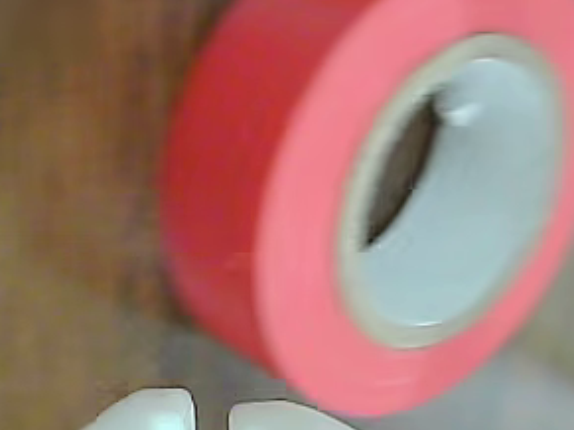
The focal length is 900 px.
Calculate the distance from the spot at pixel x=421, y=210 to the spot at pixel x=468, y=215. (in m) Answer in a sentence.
The real-world distance between the spot at pixel x=421, y=210 and the spot at pixel x=468, y=215 is approximately 0.010 meters.
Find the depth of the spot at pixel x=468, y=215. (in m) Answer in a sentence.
Measured from the camera, the spot at pixel x=468, y=215 is 0.183 meters away.
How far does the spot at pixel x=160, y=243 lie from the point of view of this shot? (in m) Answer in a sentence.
The spot at pixel x=160, y=243 appears at a camera distance of 0.161 meters.
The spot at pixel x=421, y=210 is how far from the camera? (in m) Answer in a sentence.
In this image, the depth of the spot at pixel x=421, y=210 is roughly 0.184 meters.
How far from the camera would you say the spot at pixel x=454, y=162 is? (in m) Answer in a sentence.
The spot at pixel x=454, y=162 sits 0.181 meters from the camera.
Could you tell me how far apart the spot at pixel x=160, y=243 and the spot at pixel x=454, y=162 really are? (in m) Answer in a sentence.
The spot at pixel x=160, y=243 and the spot at pixel x=454, y=162 sit about 0.062 meters from each other.
